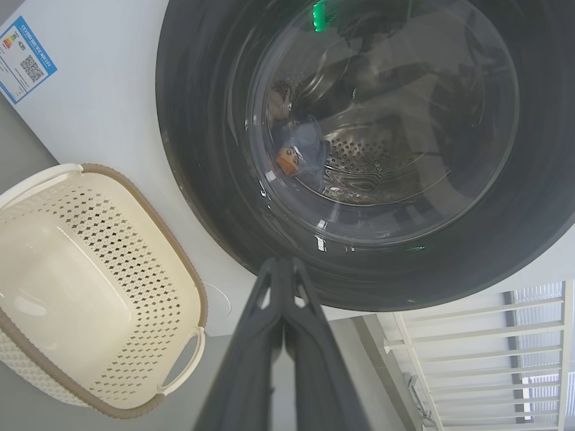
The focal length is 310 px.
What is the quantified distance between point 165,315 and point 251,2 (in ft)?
1.508

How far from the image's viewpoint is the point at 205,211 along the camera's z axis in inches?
15.99

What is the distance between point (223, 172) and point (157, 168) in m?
0.122

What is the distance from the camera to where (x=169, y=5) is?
0.293 metres

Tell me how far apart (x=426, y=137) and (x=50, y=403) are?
0.585 m

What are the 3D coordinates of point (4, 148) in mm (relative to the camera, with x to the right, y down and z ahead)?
(-400, -94, 426)

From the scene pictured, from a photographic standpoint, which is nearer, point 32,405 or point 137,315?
point 32,405

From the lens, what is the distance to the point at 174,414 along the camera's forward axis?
54.8 centimetres

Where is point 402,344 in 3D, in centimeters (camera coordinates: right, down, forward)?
(54.1, 61.1, 146.4)

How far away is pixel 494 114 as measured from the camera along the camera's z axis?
1.067ft

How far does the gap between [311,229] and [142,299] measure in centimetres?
31.8

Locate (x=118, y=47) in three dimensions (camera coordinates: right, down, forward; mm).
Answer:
(-197, -197, 354)

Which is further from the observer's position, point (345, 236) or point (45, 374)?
point (345, 236)

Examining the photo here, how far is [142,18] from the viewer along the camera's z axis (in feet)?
1.082

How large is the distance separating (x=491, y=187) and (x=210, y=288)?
460 mm

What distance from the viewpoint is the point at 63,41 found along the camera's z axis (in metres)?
0.364

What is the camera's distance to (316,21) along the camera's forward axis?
1.033 ft

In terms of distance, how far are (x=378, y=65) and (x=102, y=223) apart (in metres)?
0.445

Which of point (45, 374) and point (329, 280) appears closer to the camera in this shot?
point (45, 374)

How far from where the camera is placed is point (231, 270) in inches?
20.64

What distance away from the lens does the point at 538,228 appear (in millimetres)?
325
